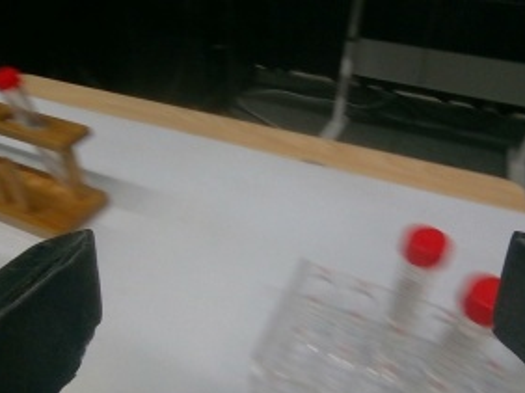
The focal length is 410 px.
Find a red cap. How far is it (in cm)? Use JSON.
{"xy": [423, 250], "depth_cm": 18.6}
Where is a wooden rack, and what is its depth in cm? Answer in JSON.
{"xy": [6, 190], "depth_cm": 37.6}
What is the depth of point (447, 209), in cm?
41.3
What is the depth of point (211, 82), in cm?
176.1
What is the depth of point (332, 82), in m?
2.216
